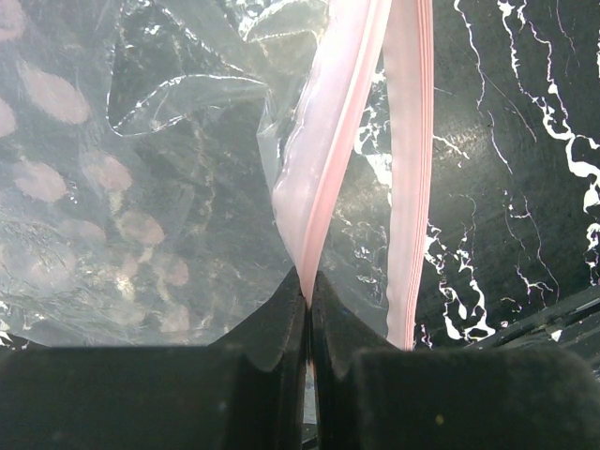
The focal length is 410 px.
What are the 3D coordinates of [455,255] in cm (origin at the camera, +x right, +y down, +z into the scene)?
(12.8, 2.5, 32.9)

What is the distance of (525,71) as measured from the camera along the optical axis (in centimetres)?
29.2

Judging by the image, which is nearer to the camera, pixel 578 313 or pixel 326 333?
pixel 326 333

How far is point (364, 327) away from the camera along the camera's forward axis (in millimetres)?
90

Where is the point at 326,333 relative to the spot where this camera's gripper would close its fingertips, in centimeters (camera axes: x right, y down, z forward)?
(0.3, 0.4, -6.4)

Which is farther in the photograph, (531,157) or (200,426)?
(531,157)

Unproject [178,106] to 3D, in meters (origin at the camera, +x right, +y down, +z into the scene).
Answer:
(-0.084, -0.083, 0.286)

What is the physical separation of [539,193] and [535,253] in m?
0.05

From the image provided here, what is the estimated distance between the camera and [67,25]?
27.0 centimetres

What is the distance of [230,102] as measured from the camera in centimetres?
28.6

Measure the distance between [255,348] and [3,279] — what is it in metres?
0.32

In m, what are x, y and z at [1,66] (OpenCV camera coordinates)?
(-0.198, -0.106, 0.275)

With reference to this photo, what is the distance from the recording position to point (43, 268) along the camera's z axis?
1.030 feet

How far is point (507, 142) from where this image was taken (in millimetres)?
306

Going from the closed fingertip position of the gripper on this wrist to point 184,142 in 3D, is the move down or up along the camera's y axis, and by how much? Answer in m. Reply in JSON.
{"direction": "up", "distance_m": 0.078}

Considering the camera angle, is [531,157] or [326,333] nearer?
[326,333]

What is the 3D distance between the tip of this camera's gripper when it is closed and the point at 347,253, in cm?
17.8

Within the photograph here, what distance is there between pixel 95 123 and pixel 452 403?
1.023 feet

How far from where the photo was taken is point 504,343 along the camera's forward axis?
35.5cm

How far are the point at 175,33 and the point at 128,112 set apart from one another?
63 mm

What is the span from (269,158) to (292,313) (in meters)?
0.21

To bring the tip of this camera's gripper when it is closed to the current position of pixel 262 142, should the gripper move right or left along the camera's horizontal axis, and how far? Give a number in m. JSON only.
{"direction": "left", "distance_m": 0.029}

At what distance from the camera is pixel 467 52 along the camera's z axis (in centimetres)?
28.7

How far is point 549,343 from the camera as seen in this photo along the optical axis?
36.0 centimetres

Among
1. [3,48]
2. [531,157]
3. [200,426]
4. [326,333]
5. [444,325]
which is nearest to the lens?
[200,426]

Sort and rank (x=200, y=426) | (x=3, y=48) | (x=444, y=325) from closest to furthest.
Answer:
(x=200, y=426) → (x=3, y=48) → (x=444, y=325)

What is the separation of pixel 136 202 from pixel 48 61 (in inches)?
4.24
